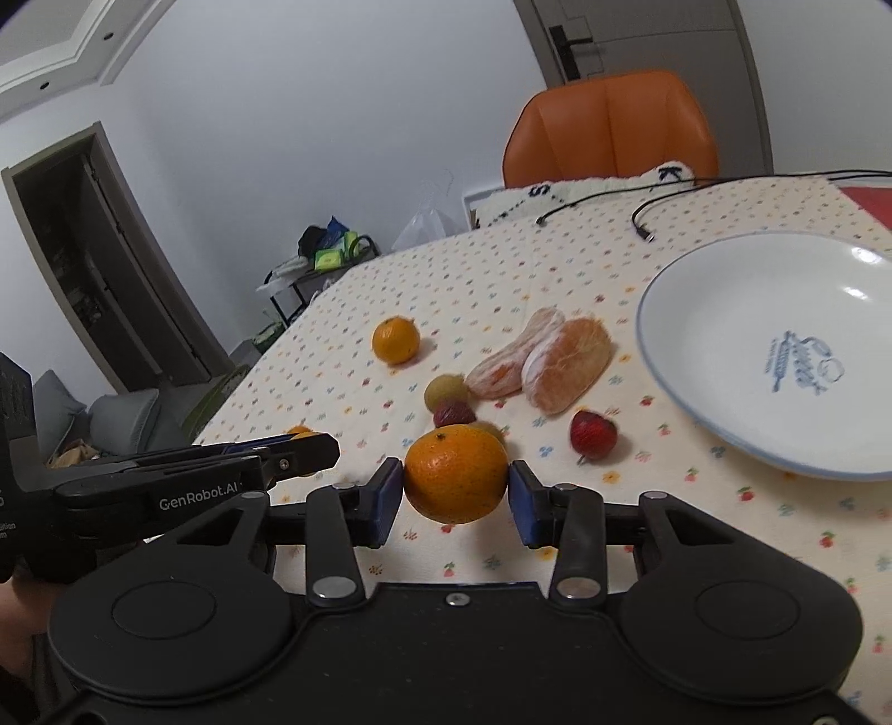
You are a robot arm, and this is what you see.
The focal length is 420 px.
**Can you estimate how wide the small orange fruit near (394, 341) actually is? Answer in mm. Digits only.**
39

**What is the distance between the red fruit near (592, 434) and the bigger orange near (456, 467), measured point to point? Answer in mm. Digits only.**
87

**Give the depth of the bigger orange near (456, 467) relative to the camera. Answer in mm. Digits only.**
126

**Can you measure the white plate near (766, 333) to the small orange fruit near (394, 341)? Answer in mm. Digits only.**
267

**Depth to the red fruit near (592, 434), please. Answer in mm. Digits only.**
186

